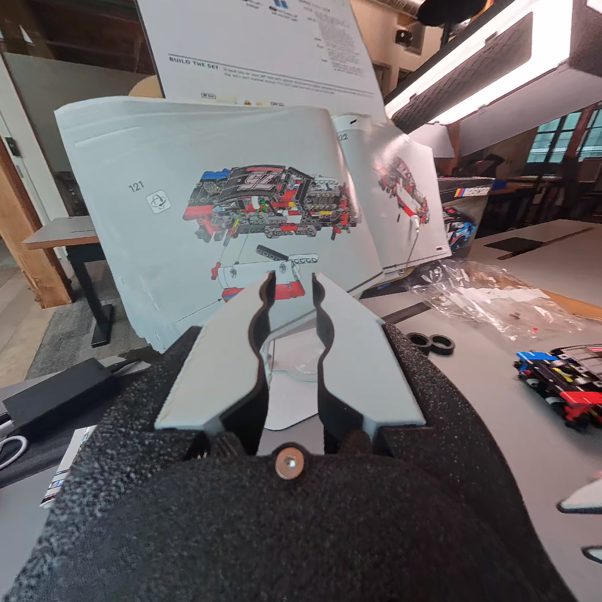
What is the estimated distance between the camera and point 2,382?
1.26 m

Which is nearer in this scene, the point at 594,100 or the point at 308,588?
the point at 308,588

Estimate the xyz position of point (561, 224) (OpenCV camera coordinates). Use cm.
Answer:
(128.9, -38.1, 125.1)

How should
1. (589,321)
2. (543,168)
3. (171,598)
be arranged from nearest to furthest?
(171,598), (589,321), (543,168)

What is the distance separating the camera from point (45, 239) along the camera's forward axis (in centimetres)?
119.5

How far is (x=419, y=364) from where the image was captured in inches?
3.13

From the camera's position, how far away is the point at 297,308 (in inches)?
8.86

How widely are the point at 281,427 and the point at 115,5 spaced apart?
3.99m

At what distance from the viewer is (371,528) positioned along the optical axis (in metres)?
0.04

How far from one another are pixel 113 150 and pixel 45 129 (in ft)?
12.03

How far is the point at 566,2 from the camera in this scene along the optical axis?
0.27 meters

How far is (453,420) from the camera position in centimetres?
6.4

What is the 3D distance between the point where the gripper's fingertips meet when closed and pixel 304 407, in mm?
242

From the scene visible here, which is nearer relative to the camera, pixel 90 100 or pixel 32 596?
pixel 32 596

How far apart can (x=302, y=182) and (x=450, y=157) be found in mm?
504

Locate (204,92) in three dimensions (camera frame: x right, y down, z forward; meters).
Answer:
(-0.090, -0.195, 0.236)

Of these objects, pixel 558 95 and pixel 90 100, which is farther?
pixel 558 95

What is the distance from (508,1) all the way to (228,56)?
34.0 cm

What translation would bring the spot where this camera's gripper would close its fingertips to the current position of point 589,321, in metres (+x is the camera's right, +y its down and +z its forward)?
(0.535, 0.053, 0.316)

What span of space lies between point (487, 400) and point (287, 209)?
0.37m

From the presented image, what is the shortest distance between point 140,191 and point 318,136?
0.581 ft

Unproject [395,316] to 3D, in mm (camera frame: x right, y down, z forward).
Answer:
(204, 34, 545)

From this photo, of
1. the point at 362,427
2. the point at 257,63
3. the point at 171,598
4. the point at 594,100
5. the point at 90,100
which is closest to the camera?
the point at 171,598

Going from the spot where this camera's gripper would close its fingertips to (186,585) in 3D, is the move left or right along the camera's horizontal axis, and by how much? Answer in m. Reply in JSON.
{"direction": "left", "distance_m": 0.017}

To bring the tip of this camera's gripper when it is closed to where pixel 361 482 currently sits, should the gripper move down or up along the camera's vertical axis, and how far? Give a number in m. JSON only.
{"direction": "down", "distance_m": 0.049}

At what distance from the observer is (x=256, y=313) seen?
0.10m

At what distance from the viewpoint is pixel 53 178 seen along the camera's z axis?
2586 millimetres
